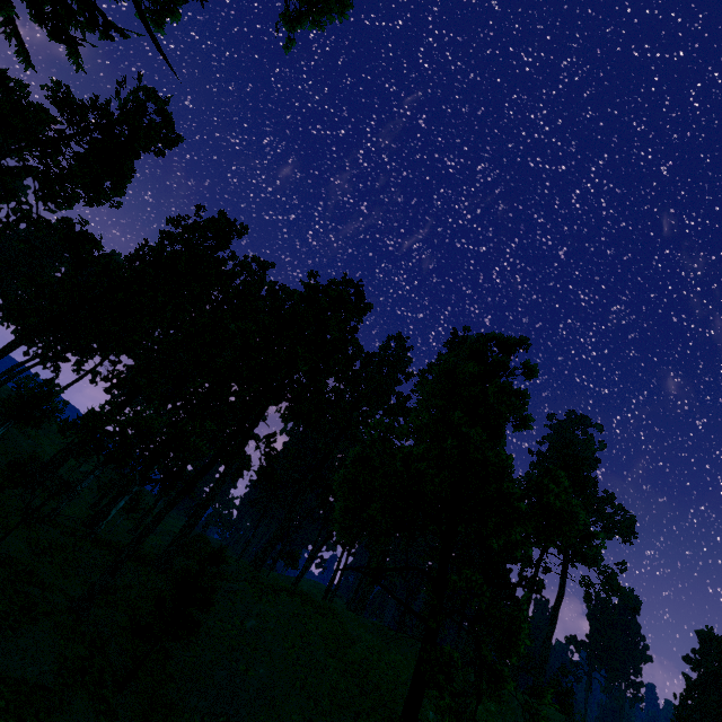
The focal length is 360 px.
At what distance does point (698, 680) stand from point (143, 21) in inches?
4104

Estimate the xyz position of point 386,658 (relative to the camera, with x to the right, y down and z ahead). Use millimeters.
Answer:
(2114, 24755, 30062)

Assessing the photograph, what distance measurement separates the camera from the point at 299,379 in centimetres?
2097

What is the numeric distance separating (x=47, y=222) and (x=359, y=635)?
44.6 metres

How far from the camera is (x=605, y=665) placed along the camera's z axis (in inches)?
3130

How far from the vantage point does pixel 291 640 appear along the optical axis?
80.5ft

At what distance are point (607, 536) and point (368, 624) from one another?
5803cm

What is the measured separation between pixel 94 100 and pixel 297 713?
4758 cm

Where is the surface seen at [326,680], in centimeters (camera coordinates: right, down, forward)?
(-226, 2101, 2372)

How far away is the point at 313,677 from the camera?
23281 mm

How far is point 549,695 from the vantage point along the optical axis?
27.1ft

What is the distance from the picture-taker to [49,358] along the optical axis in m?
55.8

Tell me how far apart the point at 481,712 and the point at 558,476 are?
3024cm

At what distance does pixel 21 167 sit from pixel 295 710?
145ft

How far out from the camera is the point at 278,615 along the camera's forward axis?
25.9 metres

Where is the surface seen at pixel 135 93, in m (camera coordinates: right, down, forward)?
(-22.25, -26.49, 35.69)

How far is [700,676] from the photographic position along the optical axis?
60.0 m

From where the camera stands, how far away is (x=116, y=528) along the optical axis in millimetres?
46875
